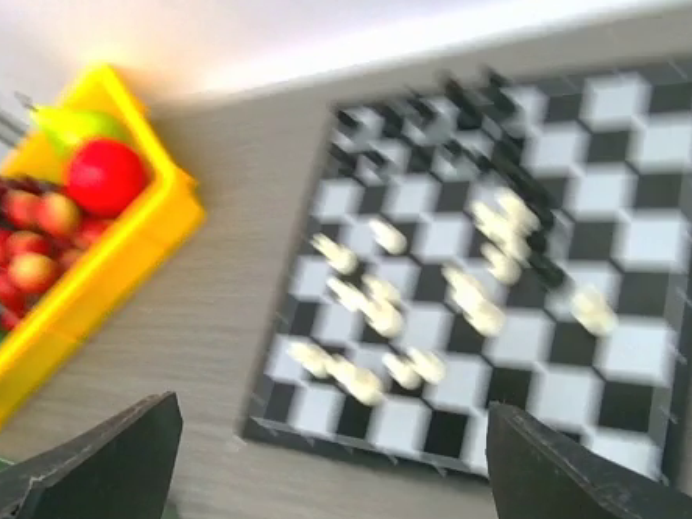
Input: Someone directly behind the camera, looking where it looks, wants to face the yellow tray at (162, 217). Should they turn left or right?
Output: Left
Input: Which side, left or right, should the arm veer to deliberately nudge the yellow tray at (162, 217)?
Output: Left
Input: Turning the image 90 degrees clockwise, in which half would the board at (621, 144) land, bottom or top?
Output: Bottom
